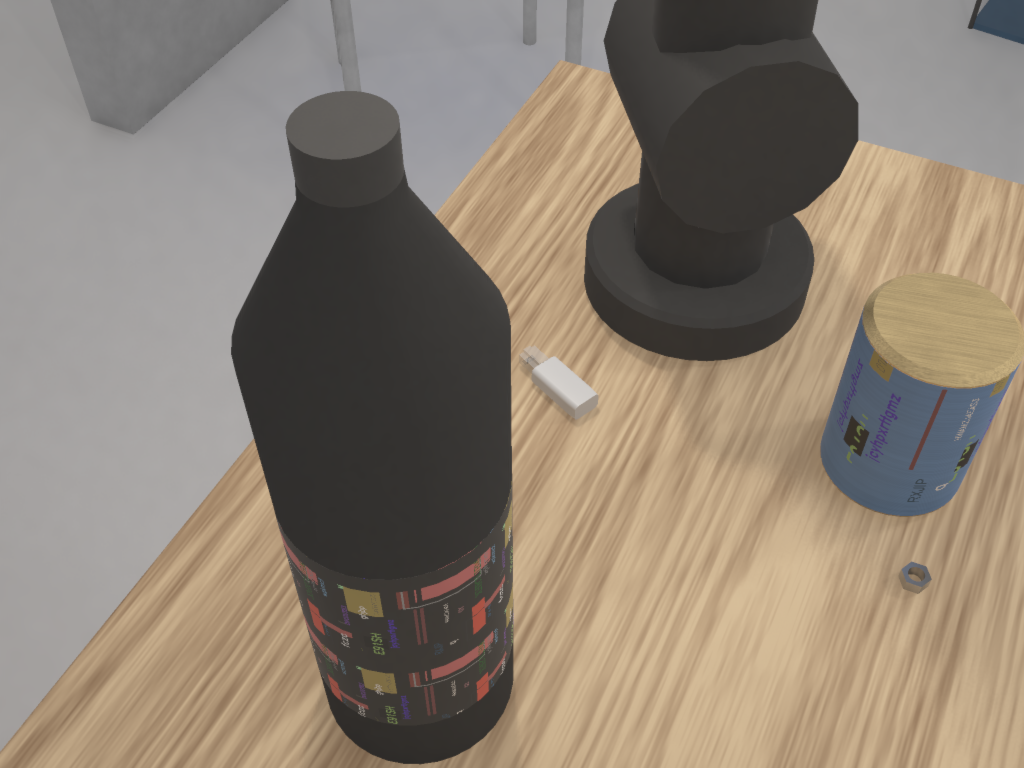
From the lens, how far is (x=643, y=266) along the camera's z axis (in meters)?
0.667

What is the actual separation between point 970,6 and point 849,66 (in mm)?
374

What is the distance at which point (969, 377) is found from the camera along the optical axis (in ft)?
1.677

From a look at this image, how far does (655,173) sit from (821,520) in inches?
7.79

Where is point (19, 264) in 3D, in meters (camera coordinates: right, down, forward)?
(-0.830, -0.201, 1.927)

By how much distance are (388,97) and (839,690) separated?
6.187 ft

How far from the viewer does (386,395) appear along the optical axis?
1.077ft

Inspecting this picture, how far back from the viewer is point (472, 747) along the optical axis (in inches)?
20.18

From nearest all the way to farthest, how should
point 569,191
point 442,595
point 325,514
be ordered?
point 325,514 < point 442,595 < point 569,191

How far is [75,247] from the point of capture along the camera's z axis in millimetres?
1954

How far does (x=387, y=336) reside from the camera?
323mm

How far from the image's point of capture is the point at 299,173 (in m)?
0.303

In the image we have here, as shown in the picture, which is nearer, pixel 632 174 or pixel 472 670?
pixel 472 670

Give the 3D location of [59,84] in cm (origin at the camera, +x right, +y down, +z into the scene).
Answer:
(-89.8, -59.4, 227.0)

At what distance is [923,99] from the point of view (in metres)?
2.222

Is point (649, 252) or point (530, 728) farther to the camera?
point (649, 252)

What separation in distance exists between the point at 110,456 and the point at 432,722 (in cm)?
130.2
